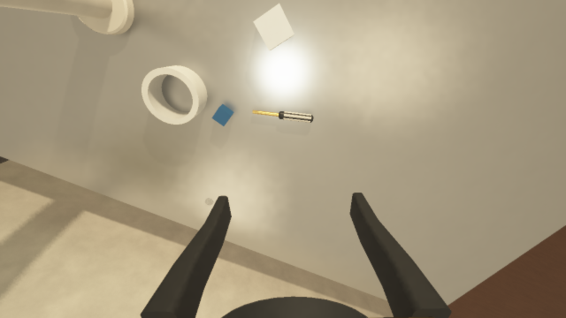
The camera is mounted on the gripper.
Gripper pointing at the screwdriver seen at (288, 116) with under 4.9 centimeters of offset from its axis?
Yes
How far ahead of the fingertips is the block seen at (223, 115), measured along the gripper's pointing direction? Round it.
About 27 centimeters
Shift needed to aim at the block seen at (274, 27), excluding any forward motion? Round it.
2 centimeters to the left, then 13 centimeters up
